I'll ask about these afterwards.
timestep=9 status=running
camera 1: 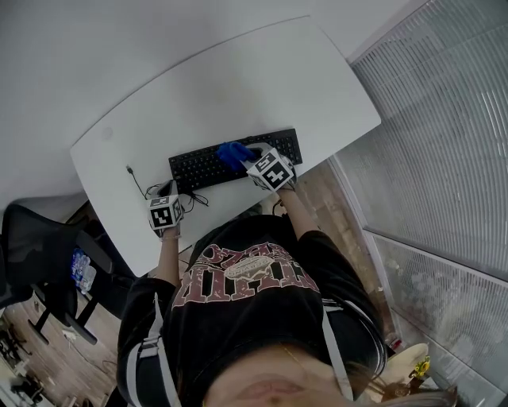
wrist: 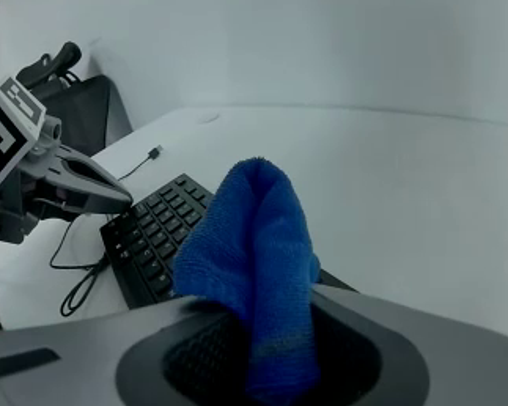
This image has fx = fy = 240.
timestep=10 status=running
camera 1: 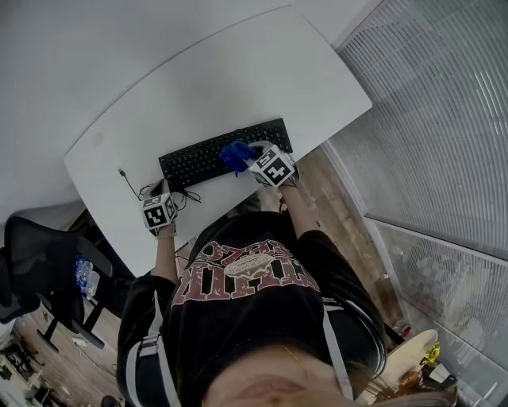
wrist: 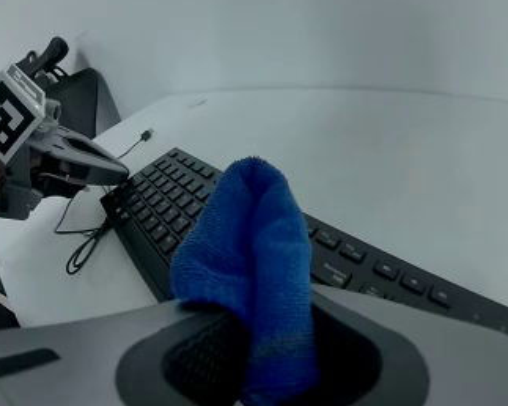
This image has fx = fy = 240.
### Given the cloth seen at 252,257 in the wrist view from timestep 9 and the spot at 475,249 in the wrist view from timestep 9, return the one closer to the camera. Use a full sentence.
Comparing the cloth seen at 252,257 in the wrist view from timestep 9 with the spot at 475,249 in the wrist view from timestep 9, the nearer to the camera is the cloth seen at 252,257 in the wrist view from timestep 9.

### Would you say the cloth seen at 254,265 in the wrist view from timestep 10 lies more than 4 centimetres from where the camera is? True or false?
True

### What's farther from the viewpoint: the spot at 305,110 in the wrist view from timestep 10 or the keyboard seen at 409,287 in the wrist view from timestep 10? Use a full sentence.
Of the two, the spot at 305,110 in the wrist view from timestep 10 and the keyboard seen at 409,287 in the wrist view from timestep 10, the farther is the spot at 305,110 in the wrist view from timestep 10.

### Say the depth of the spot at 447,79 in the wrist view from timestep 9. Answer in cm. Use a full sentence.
The estimated depth of the spot at 447,79 in the wrist view from timestep 9 from the camera is 29.1 centimetres.

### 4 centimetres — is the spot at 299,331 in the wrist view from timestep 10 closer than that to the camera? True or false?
False

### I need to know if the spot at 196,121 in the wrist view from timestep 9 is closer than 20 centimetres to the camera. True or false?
False

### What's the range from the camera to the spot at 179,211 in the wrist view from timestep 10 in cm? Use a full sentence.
The estimated depth of the spot at 179,211 in the wrist view from timestep 10 from the camera is 24.5 centimetres.

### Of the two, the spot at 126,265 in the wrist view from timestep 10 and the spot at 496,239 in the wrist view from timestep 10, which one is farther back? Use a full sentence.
Between the spot at 126,265 in the wrist view from timestep 10 and the spot at 496,239 in the wrist view from timestep 10, the object deeper in the scene is the spot at 126,265 in the wrist view from timestep 10.

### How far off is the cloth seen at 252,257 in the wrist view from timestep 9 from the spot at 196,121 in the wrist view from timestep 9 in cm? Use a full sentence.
From the spot at 196,121 in the wrist view from timestep 9 to the cloth seen at 252,257 in the wrist view from timestep 9 it is 51.7 centimetres.

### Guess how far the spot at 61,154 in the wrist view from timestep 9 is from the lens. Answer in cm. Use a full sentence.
In camera coordinates, the spot at 61,154 in the wrist view from timestep 9 has a depth of 25.2 centimetres.

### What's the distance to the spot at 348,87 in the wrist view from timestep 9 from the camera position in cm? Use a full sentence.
From the lens, the spot at 348,87 in the wrist view from timestep 9 is about 40.4 centimetres away.

